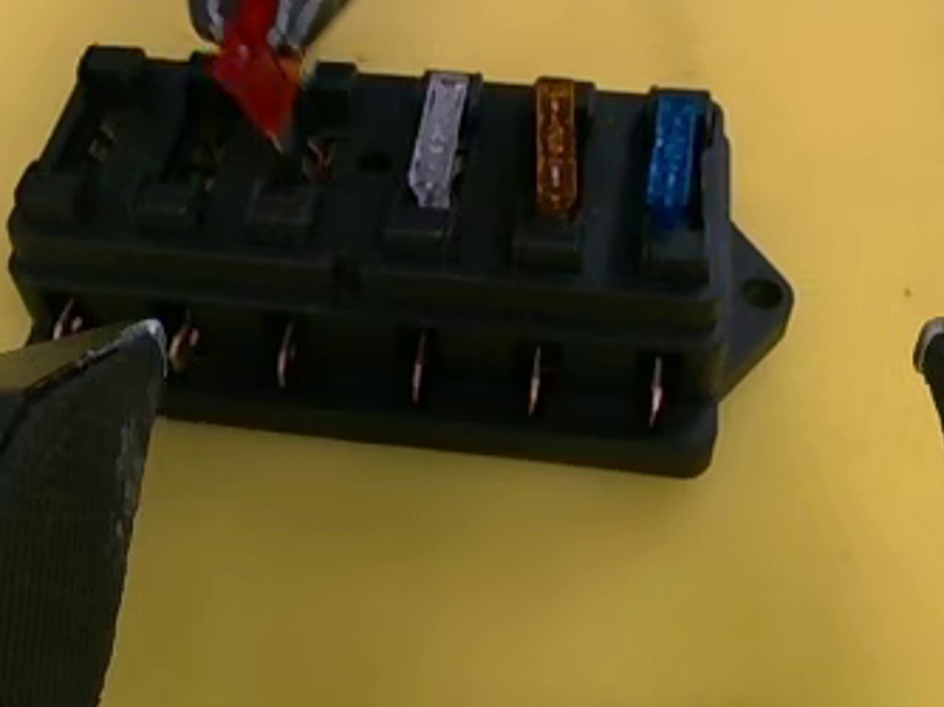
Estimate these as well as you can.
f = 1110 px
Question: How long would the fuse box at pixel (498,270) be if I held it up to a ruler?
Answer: ~10.8 centimeters.

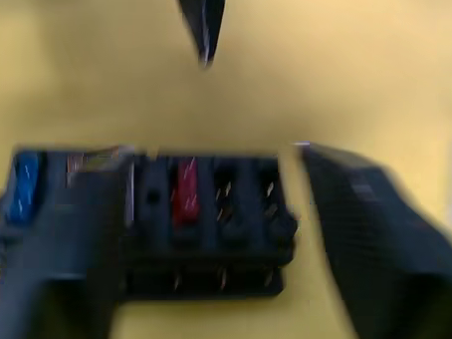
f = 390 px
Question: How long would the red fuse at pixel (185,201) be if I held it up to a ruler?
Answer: ~2.0 centimeters.

